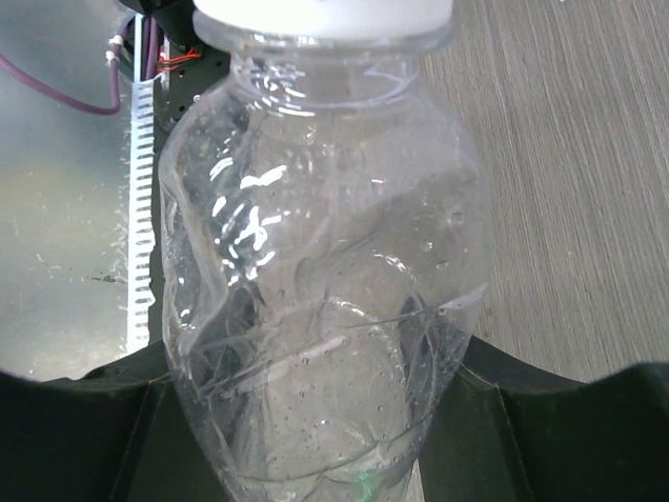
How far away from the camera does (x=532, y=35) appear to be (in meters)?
0.344

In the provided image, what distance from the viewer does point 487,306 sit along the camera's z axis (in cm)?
31.3

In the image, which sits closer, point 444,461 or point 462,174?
point 444,461

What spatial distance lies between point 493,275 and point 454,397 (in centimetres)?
25.8

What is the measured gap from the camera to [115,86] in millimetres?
426

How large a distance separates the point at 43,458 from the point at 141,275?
365 mm

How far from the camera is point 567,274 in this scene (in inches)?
12.02

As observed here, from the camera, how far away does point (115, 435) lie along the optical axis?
0.182 ft

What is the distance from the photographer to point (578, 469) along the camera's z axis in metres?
0.045

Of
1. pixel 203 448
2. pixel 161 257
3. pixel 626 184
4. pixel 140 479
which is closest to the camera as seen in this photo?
pixel 140 479

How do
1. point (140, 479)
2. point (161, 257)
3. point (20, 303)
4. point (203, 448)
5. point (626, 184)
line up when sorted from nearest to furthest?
point (140, 479) < point (203, 448) < point (626, 184) < point (161, 257) < point (20, 303)

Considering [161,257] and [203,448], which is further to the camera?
[161,257]

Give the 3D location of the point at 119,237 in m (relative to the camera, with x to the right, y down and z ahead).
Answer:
(-0.207, -0.013, 0.394)

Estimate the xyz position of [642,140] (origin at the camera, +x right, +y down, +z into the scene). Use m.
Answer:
(0.235, -0.084, 0.310)

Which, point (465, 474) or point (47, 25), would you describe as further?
point (47, 25)

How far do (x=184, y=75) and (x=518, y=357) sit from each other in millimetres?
395

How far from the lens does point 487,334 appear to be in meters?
0.310

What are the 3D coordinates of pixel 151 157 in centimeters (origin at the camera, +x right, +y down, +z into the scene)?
(-17.9, -9.2, 40.3)

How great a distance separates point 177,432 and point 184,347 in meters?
0.020

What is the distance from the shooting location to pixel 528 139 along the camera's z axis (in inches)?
12.97

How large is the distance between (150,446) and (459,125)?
344mm

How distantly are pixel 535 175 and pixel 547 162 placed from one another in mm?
14

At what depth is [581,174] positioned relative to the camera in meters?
0.316
